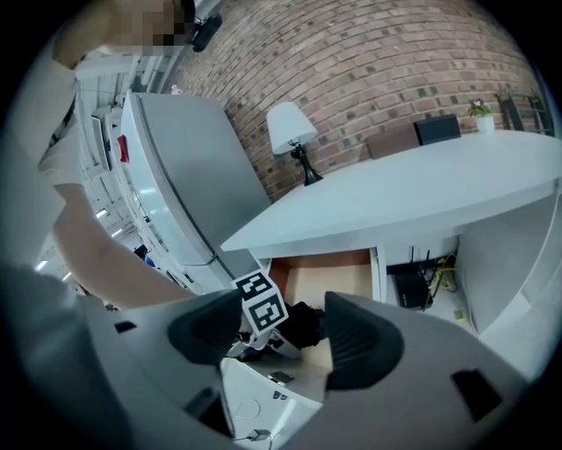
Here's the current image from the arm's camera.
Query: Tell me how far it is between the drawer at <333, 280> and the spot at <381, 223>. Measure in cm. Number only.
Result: 27.0
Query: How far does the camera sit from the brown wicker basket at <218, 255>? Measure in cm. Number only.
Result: brown wicker basket not visible
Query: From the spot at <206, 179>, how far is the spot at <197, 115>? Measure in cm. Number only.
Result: 37.7
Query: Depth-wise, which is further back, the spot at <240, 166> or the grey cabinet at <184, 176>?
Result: spot at <240, 166>
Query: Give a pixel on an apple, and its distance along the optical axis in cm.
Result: not in this picture
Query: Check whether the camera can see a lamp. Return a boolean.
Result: true
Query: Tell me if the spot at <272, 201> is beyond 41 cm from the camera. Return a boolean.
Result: true
